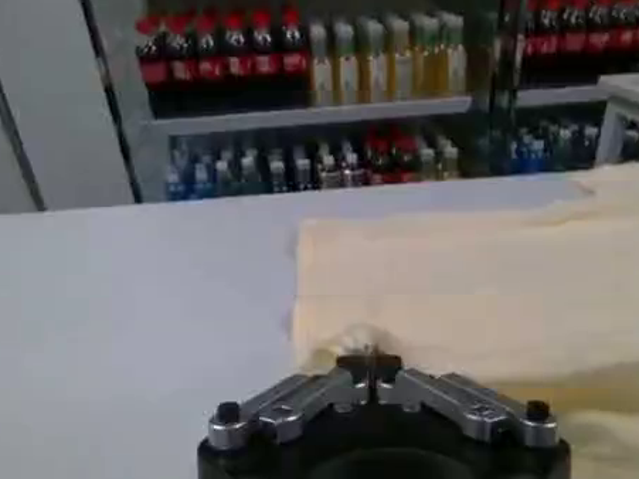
further back: the point at column 435, row 315 or the point at column 566, row 163 = The point at column 566, row 163.
direct distance the point at column 160, row 10–the shirt at column 551, row 292 = 145.2cm.
line length the point at column 598, row 244 to the point at column 435, row 315 = 19.4cm.
the point at column 483, row 353 vs the shirt at column 551, row 292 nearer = The point at column 483, row 353.
depth of the point at column 598, row 244 = 42.2cm.
the point at column 591, row 471 depth estimate = 22.4cm.
depth of the point at column 398, row 10 = 148.5cm.
the point at column 160, row 10 distance from viewpoint = 143.0cm.
